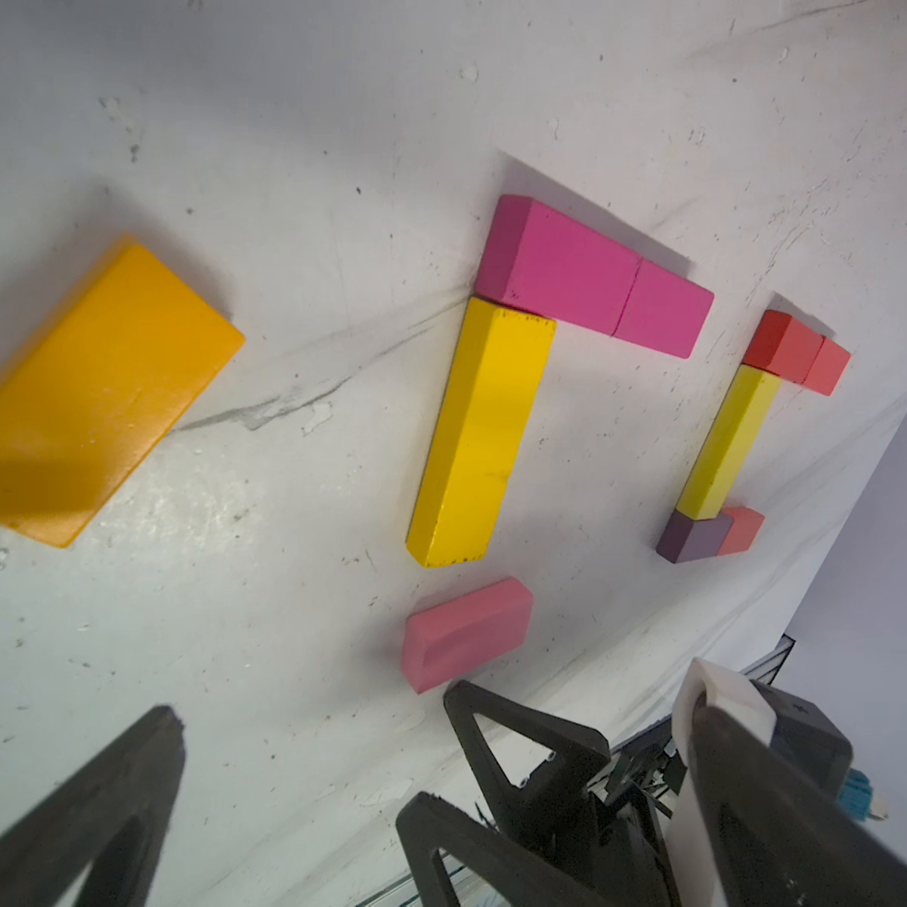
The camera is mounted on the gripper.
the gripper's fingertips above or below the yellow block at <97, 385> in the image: below
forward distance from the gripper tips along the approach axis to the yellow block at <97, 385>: 3.5 centimetres
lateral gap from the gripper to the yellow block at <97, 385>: 7.0 centimetres to the left
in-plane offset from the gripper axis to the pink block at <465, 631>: 1.0 centimetres to the right, 7.3 centimetres down
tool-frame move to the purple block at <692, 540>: 15.5 centimetres to the right, 10.1 centimetres down, 19.3 centimetres forward
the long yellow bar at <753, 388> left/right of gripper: right
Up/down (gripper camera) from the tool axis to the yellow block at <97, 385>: up
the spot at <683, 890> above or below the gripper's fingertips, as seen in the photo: below
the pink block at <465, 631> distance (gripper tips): 12.1 centimetres
